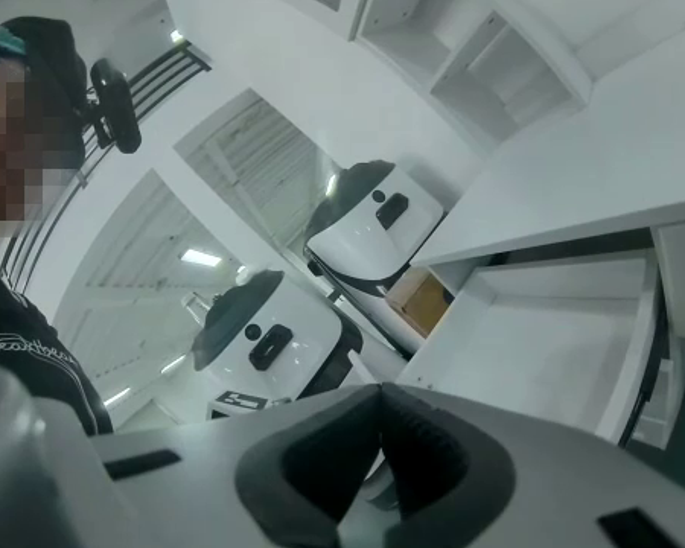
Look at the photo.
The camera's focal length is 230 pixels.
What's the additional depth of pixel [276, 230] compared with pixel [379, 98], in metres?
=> Around 3.987 meters.
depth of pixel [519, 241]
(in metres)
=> Around 0.188 meters.
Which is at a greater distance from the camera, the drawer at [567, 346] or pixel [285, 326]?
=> Pixel [285, 326].
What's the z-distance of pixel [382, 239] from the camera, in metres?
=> Around 0.825 meters.
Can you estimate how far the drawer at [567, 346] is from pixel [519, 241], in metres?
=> Around 0.191 meters.
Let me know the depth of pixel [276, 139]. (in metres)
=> Around 2.747 meters.
